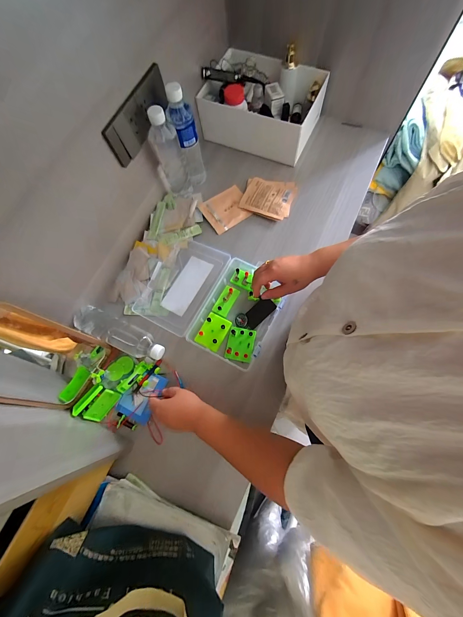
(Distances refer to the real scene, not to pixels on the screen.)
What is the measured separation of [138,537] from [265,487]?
0.272 m

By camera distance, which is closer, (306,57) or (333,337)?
(333,337)

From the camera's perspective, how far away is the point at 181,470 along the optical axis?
1.639ft

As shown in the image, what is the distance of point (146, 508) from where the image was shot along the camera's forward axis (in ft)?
1.509

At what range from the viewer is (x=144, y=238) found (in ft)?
2.153

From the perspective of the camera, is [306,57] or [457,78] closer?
[306,57]

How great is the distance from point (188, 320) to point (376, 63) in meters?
0.850

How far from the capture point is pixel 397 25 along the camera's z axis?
0.649 m

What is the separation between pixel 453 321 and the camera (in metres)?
0.172

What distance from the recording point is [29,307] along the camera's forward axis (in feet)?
1.579

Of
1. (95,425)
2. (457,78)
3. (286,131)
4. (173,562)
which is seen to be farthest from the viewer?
(457,78)

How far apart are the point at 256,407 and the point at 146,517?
291 millimetres

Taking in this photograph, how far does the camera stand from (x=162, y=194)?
690 mm

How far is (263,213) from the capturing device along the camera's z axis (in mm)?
663

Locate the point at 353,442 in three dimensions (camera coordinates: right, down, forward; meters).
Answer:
(0.111, 0.123, 0.213)

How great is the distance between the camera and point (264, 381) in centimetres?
55.5

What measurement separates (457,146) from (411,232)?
0.841 metres

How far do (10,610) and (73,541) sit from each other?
0.265ft

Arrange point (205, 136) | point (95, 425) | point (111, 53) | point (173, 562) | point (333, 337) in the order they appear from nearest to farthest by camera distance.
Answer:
point (333, 337)
point (173, 562)
point (111, 53)
point (95, 425)
point (205, 136)

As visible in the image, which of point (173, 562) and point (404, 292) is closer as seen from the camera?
point (404, 292)

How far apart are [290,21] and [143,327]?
43.22 inches

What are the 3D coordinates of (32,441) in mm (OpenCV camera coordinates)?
(-308, 208, 385)

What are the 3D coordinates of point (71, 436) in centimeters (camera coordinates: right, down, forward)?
(-28.9, 23.3, 44.6)
